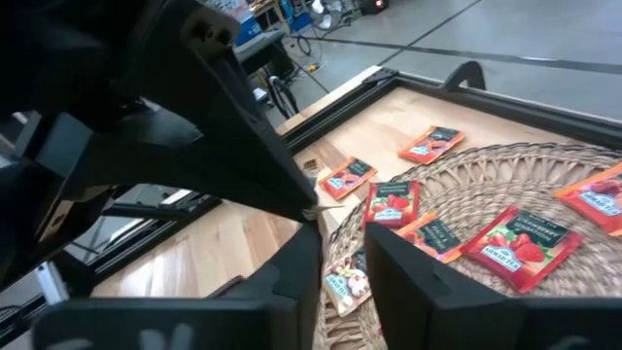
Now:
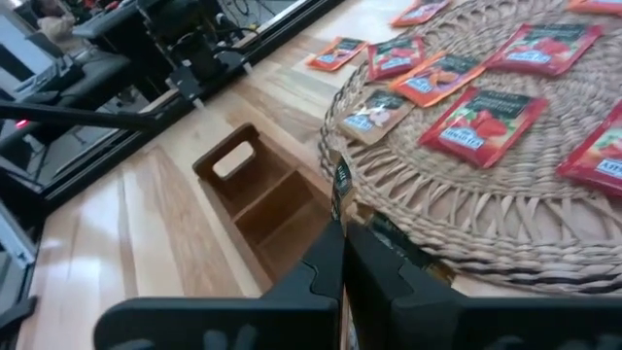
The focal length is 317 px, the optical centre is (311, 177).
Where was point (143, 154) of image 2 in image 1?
[175, 242]
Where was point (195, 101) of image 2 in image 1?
[223, 198]
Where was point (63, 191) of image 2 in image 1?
[109, 267]
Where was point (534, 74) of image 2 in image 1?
[503, 279]
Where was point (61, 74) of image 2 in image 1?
hidden
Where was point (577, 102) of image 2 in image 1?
hidden
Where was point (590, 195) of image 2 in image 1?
out of view
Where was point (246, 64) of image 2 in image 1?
hidden
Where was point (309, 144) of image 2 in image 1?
hidden
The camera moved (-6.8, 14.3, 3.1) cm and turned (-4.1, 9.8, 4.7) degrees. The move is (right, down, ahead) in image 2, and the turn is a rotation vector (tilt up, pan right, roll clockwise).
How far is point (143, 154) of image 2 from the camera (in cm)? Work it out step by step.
In image 1: (175, 242)
Lens distortion: small
With the camera's turn undone = (175, 242) rotated by (4.1, -9.8, -4.7) degrees = (113, 238)
Shift in y = 238 − 154 = 84 px
Pixels from centre = 238 − 177 = 61 px
Depth = (focal length × move down − pixels from centre × move ahead) ÷ shift = (317 × 14.3 − 61 × 3.1) ÷ 84 = (4533.1 − 189.1) ÷ 84 = 4344 ÷ 84 = 51.7 cm
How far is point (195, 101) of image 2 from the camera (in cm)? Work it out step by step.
In image 1: (223, 198)
Lens distortion: small
With the camera's turn undone = (223, 198) rotated by (4.1, -9.8, -4.7) degrees = (163, 186)
Shift in y = 186 − 101 = 85 px
Pixels from centre = 186 − 177 = 9 px
Depth = (focal length × move down − pixels from centre × move ahead) ÷ shift = (317 × 14.3 − 9 × 3.1) ÷ 85 = (4533.1 − 27.9) ÷ 85 = 4505.2 ÷ 85 = 53.0 cm
